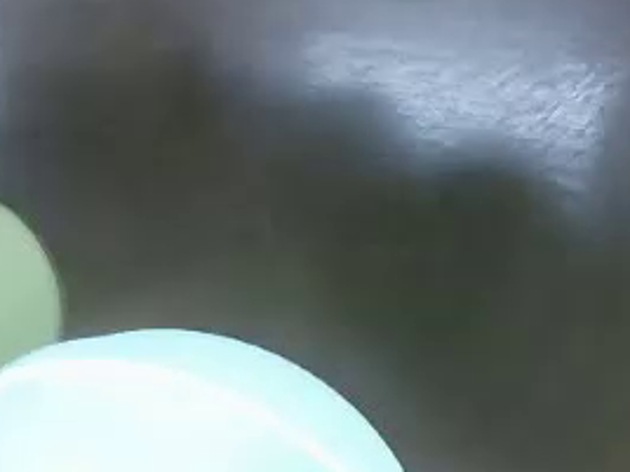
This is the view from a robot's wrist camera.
### What depth does the camera see the bare tray at pixel column 440, row 153 at in centimetres?
27.8 cm

### What depth does the camera see pixel column 452, row 353 at in centimetres?
29.8 cm

### What depth does the camera see pixel column 452, row 45 at in centimetres?
26.6 cm

### What depth does the camera see pixel column 558, row 325 at in centimetres?
28.0 cm

### What depth does the camera see pixel column 203, row 163 at in centimetres?
31.3 cm

### What depth does the camera see pixel column 236, row 177 at in centimetres?
31.0 cm

